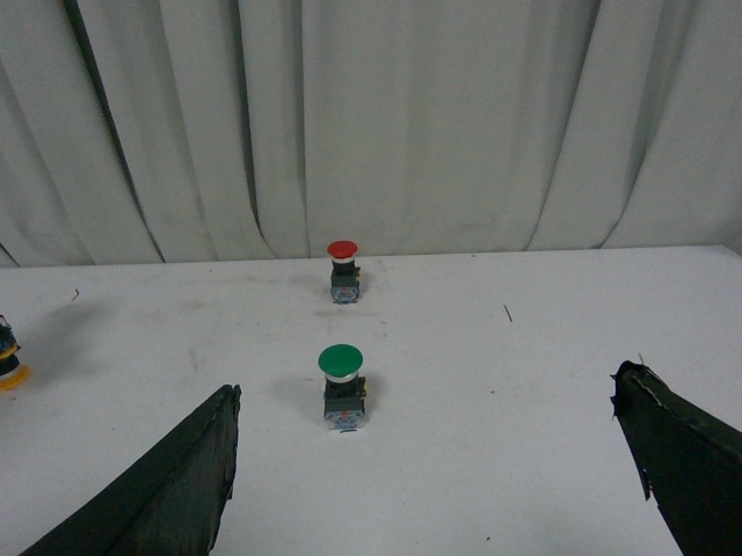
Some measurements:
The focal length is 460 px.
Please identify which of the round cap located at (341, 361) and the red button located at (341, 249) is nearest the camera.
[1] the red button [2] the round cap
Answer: 2
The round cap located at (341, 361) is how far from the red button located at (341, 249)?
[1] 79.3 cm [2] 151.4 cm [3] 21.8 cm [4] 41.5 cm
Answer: 3
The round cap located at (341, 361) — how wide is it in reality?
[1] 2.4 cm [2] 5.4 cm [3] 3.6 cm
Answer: 3
